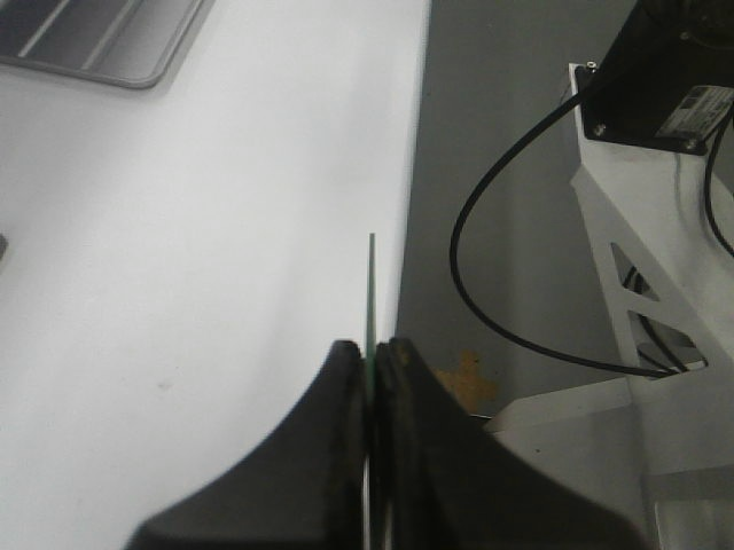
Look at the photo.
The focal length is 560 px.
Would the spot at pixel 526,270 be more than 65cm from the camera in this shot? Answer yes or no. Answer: Yes.
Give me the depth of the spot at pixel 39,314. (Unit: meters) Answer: 0.292m.
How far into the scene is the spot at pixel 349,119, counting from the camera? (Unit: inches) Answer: 15.8in.
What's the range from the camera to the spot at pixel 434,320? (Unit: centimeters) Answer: 117.5cm.
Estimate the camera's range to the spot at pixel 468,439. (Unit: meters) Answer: 0.080m.
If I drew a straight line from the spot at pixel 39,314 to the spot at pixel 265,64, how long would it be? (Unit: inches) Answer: 9.2in.
